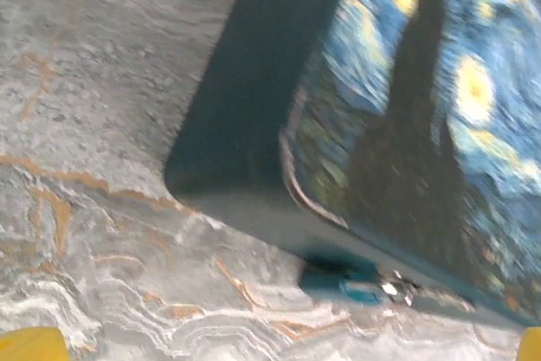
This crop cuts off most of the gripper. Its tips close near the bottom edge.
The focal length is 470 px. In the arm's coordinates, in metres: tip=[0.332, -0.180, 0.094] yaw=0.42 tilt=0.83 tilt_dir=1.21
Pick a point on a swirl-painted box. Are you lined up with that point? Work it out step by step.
Swirl-painted box: pixel (403, 110)
Going straight down, the gripper lands at: (145, 304)
Offset right in the image ≈ 0.041 m
Offset up in the image ≈ 0.056 m
Image right, in the arm's axes = (cos(yaw), sin(yaw)) = (cos(0.42), sin(0.42)) = (0.913, 0.408)
Image up, in the arm's axes = (-sin(yaw), cos(yaw)) = (-0.408, 0.913)
Move = offset right · image right + offset up · image up = 0.041 · (0.913, 0.408) + 0.056 · (-0.408, 0.913) = (0.015, 0.068) m
New position = tip + move = (0.332, -0.180) + (0.015, 0.068) = (0.347, -0.112) m
Distance to move = √(0.015² + 0.068²) = 0.070 m
Lined up (within 0.02 m)? 0.070 ≥ 0.02, so no
